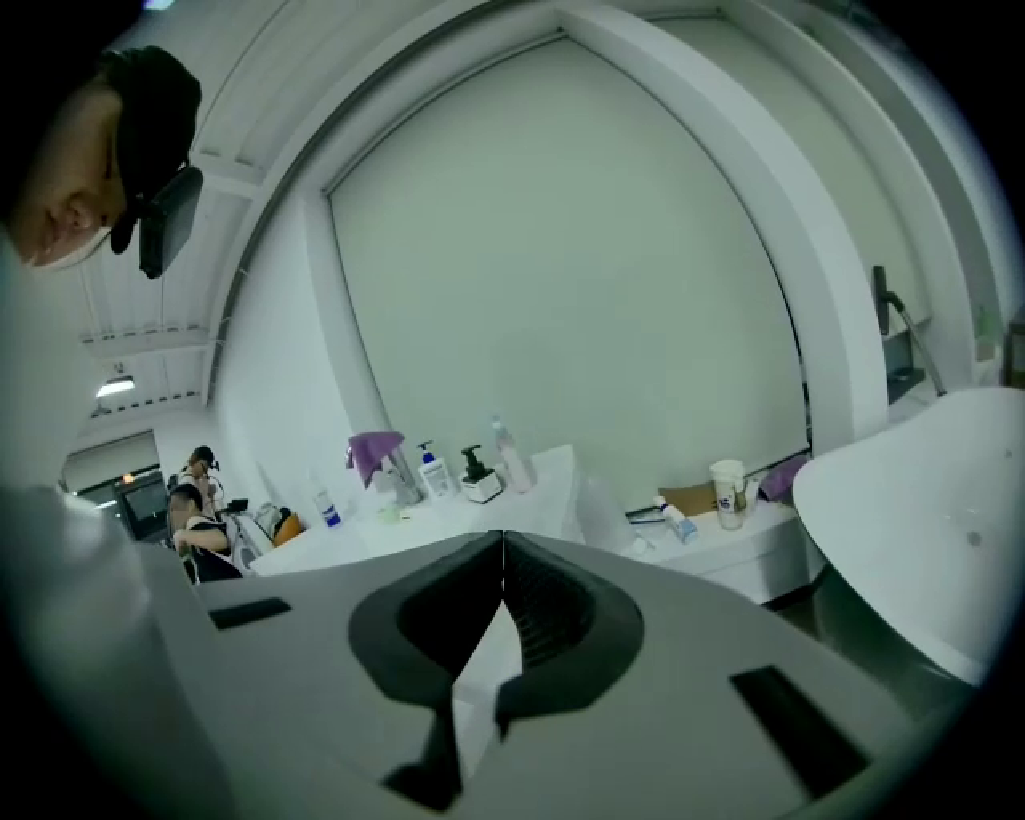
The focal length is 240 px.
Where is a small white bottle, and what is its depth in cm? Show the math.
Location: (436, 474)
Endpoints: (421, 443), (445, 497)
Span in pixels = √((445 − 421)² + (497 − 443)²) = 59 px
Real span ≈ 16.1 cm
Distance from the camera = focal length × real span / span in pixels = 240 × 16.1 / 59 = 65.5 cm
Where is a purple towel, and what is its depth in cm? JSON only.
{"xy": [369, 449], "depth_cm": 63.2}
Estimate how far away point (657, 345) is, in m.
0.617
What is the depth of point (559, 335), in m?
0.704
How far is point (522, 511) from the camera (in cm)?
45.4
